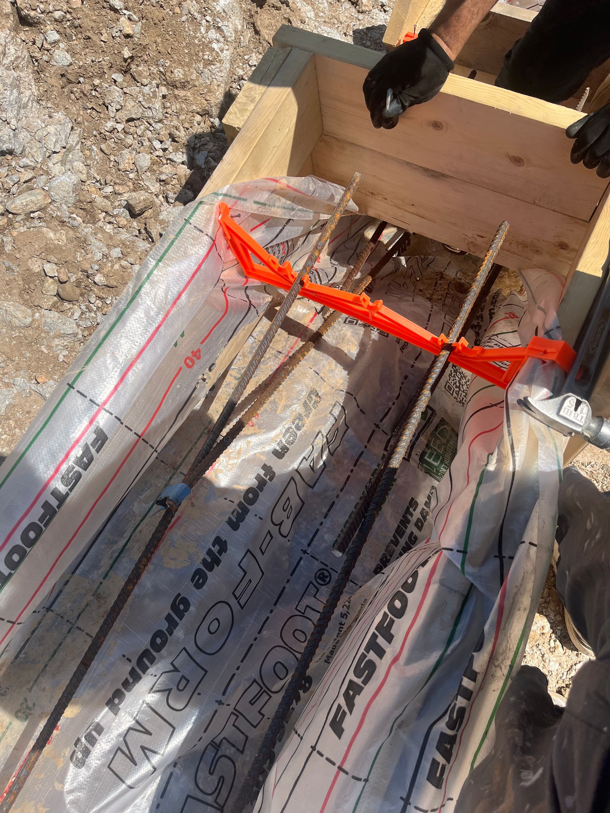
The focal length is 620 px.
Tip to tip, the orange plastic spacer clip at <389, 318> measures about 51 centimetres.
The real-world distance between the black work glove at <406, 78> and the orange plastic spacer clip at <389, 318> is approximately 33 centimetres.
